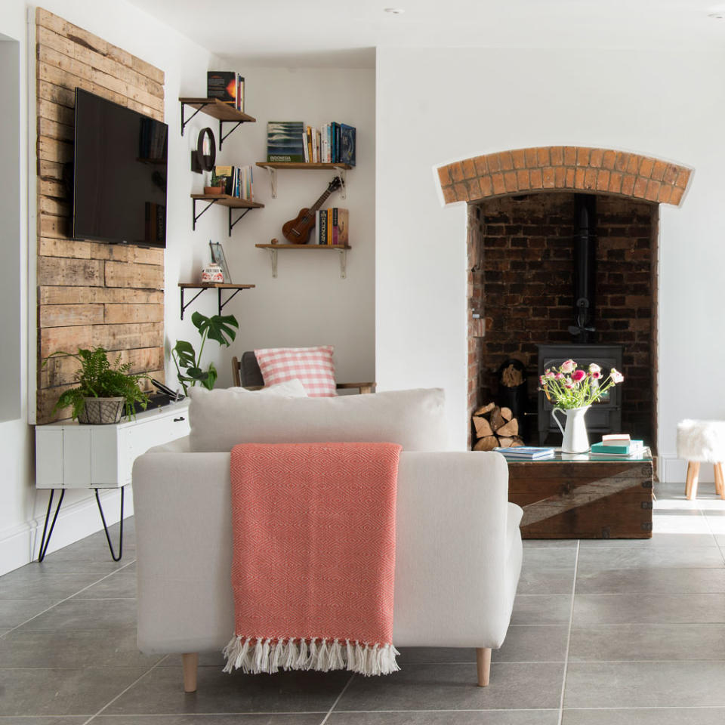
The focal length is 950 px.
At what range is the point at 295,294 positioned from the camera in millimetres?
6594

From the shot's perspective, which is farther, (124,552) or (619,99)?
(619,99)

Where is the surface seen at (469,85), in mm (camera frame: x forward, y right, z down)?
(5820, 652, -1688)

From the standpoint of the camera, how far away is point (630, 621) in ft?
10.6

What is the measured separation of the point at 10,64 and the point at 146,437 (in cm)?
173

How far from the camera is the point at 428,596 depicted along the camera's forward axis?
2561mm

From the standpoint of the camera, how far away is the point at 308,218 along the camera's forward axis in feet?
21.2

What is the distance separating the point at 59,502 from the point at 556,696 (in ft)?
7.80

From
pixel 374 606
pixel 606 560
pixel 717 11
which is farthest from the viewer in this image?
pixel 717 11

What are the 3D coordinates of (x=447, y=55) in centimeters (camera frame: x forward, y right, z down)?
(581, 52, -187)

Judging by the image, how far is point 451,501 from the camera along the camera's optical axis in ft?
8.32

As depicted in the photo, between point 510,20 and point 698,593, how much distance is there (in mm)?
3274

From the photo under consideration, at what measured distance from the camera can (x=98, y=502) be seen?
158 inches

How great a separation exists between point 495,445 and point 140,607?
377 centimetres

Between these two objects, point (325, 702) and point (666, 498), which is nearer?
point (325, 702)

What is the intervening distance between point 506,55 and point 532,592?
3.50 m

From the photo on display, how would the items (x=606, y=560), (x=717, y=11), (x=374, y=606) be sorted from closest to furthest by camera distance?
(x=374, y=606)
(x=606, y=560)
(x=717, y=11)

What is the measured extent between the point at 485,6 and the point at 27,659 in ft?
12.6

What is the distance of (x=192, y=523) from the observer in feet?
8.48

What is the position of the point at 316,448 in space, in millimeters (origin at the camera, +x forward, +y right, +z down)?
(2576, -123, 233)

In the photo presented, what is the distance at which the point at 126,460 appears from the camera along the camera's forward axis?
13.7 feet

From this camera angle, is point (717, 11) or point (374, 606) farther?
point (717, 11)

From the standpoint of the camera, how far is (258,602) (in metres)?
2.54
